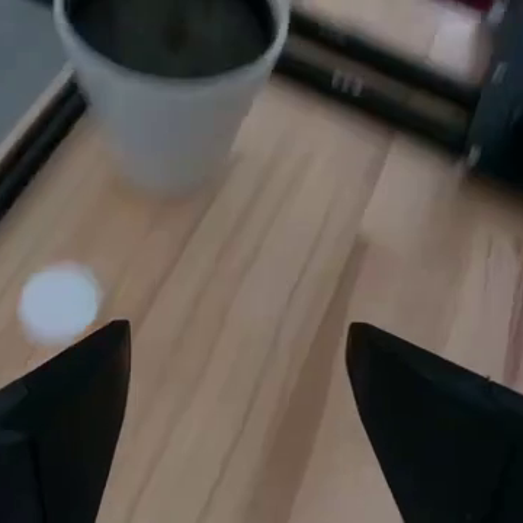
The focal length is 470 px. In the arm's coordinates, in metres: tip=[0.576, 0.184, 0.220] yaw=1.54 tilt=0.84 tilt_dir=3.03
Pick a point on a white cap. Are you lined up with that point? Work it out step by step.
White cap: at (61, 295)
Going straight down, the gripper lands at: (194, 453)
Error right in the image ≈ -0.080 m
Error up in the image ≈ 0.076 m
Image right, in the arm's axes = (cos(yaw), sin(yaw)) = (cos(1.54), sin(1.54)) = (0.031, 1.000)
Image up, in the arm's axes = (-sin(yaw), cos(yaw)) = (-1.000, 0.031)
Move = error right × image right + error up × image up = -0.080 × (0.031, 1.000) + 0.076 × (-1.000, 0.031) = (-0.078, -0.078) m
New position = tip + move = (0.576, 0.184) + (-0.078, -0.078) = (0.498, 0.106) m
Length of the move = √((-0.078)² + (-0.078)²) = 0.110 m
Lined up (within 0.02 m)? 0.110 ≥ 0.02, so no
